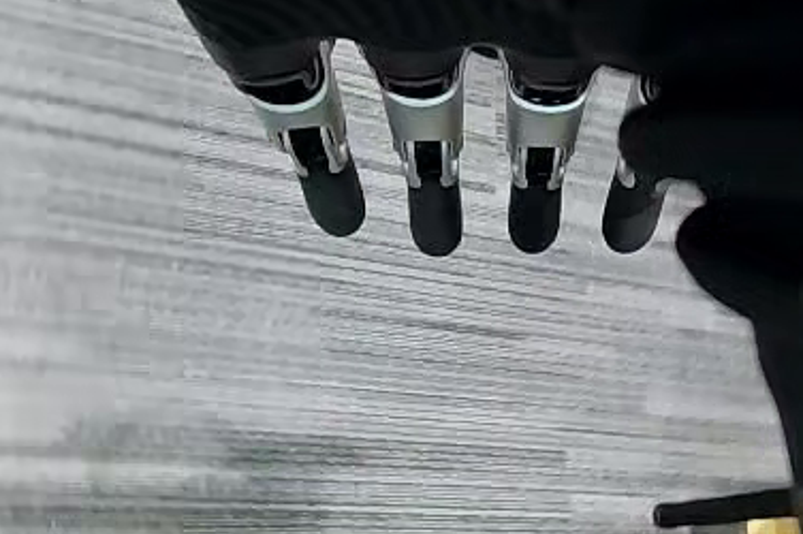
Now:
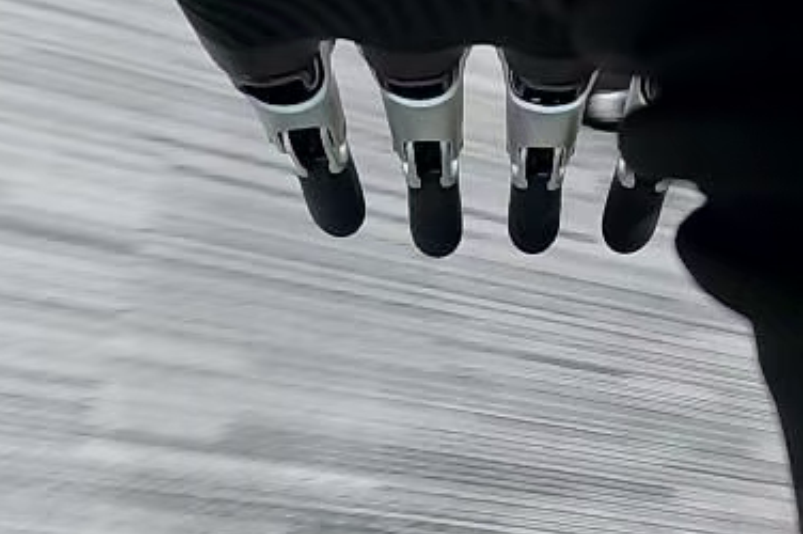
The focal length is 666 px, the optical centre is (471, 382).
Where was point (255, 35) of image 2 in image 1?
on the gripper
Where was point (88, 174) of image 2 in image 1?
out of view
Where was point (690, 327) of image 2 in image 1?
[584, 281]
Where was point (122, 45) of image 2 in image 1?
out of view
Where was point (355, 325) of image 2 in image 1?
[213, 300]
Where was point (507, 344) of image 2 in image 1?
[386, 313]
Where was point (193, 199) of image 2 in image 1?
[6, 157]
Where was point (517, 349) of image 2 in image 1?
[398, 317]
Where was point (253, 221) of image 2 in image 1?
[83, 180]
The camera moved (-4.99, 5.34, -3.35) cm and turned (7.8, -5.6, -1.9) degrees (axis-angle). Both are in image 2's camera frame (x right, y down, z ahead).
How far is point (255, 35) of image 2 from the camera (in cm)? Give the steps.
In image 1: it moves with the camera, so can't triangulate
Depth ≈ 9.2 cm
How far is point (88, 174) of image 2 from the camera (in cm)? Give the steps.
In image 1: out of view, so can't triangulate
Depth ≈ 58.4 cm
